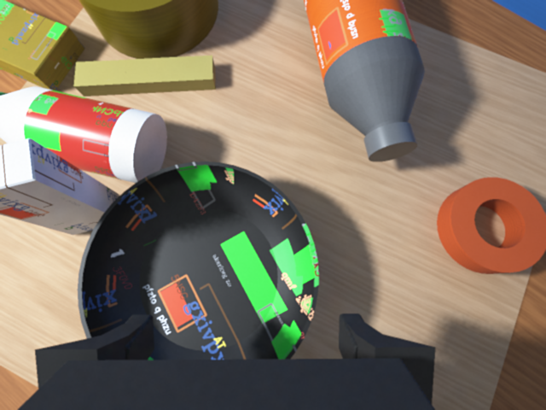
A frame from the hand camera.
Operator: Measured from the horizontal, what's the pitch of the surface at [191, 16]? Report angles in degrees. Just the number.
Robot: 90
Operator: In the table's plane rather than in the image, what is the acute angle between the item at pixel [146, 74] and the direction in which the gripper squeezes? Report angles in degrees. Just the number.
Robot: 3
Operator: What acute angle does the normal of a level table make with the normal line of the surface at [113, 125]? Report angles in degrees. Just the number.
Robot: 5
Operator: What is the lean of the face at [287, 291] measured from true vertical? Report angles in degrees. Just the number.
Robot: 50
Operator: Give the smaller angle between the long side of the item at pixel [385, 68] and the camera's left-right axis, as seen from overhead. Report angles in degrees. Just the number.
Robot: 80
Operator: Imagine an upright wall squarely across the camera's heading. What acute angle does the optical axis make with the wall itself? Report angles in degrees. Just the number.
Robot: 14
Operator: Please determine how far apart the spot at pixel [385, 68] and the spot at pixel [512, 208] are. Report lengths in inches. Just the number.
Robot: 4.9
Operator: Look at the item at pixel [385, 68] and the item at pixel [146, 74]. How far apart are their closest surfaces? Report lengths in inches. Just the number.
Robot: 2.9
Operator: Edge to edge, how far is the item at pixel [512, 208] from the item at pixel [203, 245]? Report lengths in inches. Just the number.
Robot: 3.6
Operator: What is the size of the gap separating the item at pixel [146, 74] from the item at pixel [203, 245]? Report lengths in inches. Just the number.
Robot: 3.0
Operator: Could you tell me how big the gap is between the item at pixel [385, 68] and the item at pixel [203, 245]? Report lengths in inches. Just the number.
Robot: 2.3
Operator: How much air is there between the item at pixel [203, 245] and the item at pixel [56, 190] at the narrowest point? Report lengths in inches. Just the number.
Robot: 0.2
